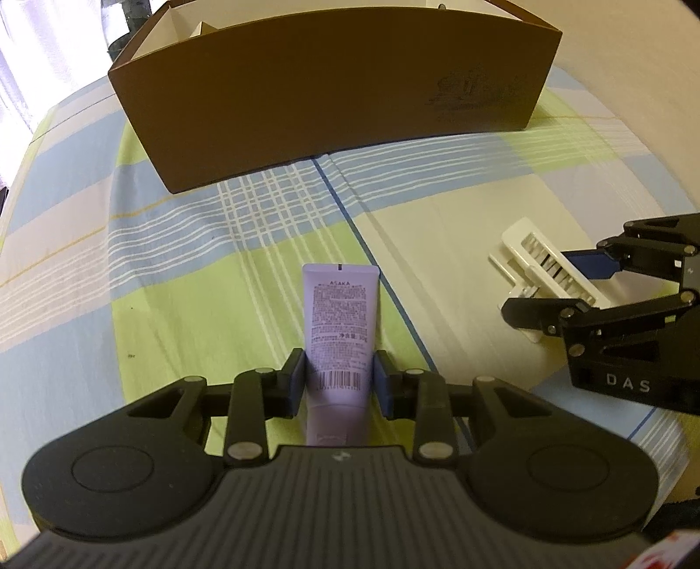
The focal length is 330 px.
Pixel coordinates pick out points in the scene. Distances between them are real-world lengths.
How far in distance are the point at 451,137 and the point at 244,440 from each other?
0.28 m

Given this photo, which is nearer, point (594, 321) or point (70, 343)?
point (594, 321)

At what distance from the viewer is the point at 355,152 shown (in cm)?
24.8

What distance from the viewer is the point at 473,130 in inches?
10.21

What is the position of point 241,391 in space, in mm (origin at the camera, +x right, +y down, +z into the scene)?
(-30, 33, 89)

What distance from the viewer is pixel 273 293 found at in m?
0.19

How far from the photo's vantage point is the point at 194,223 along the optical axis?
0.21 metres

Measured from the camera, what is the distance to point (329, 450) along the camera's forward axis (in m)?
0.06

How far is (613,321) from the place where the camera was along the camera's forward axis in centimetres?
10.0

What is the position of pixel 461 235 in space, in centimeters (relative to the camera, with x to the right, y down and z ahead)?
(8.0, -2.9, 20.9)

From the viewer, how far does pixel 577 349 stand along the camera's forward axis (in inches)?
4.35

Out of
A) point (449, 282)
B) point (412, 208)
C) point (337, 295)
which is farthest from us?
point (412, 208)

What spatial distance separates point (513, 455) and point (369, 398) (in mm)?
94

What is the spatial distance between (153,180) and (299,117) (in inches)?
5.45

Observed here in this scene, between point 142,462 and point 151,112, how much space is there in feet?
0.66

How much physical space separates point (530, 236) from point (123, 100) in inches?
10.53

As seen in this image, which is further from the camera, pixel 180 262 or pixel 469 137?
pixel 469 137

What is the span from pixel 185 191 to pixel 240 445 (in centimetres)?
22.5

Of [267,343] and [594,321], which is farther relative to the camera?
[267,343]

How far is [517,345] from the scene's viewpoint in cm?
17.3

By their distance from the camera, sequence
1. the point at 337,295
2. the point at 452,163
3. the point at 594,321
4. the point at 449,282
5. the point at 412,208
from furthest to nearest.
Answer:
the point at 452,163, the point at 412,208, the point at 449,282, the point at 337,295, the point at 594,321

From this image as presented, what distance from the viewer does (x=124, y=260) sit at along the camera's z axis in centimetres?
19.9

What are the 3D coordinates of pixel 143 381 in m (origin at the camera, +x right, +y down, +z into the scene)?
(-0.117, 0.060, 0.161)
